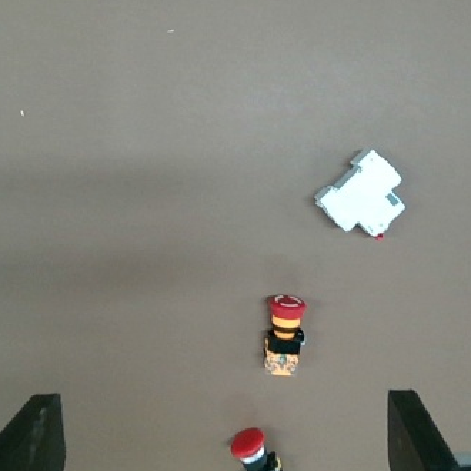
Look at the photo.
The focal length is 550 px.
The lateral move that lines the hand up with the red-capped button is 4 centimeters to the right.
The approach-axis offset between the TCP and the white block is 39 centimeters.
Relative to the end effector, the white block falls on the right.
